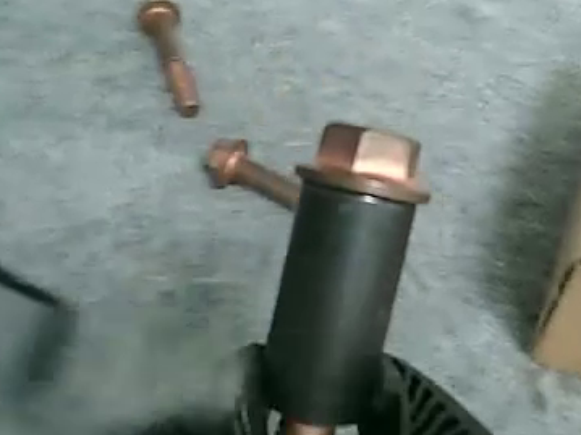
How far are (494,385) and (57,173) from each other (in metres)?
0.175

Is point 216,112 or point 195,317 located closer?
point 195,317

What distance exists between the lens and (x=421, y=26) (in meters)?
0.372

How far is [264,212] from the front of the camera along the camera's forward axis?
0.270 m

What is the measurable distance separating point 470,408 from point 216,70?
194 millimetres

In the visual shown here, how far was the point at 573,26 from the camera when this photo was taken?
0.378 meters

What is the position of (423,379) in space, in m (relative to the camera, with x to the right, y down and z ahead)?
(0.021, 0.026, 0.114)

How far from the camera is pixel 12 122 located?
0.302 m

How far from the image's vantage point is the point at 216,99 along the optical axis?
1.050 feet

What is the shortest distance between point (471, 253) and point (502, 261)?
0.011m

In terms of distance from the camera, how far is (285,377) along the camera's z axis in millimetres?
111

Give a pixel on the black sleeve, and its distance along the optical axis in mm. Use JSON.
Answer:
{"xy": [342, 280], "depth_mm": 107}

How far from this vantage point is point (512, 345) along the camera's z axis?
0.230m

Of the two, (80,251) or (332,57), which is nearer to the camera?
(80,251)

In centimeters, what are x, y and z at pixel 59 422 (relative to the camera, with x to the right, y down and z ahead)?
(-6.3, 5.7, 20.7)

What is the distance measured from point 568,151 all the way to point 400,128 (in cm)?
7.3

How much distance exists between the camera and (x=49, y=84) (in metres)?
0.321

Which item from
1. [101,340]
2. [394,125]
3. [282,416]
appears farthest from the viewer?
[394,125]
